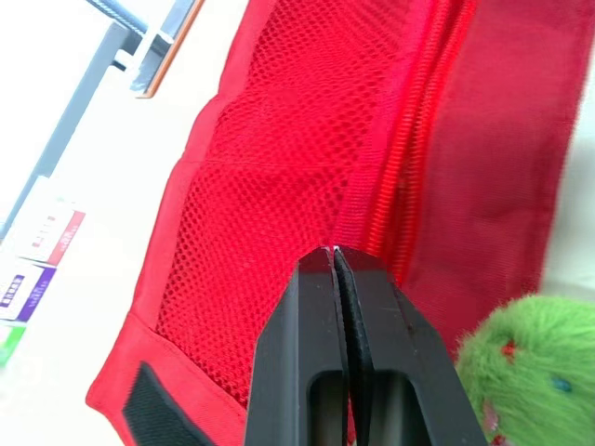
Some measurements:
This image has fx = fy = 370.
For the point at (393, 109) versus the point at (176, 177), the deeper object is the point at (176, 177).
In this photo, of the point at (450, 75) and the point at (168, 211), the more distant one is the point at (168, 211).
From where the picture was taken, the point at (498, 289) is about 0.10 metres away.
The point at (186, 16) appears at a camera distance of 0.35 metres.
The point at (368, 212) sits 0.11 metres from the camera.
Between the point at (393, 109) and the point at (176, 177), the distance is 0.13 metres.
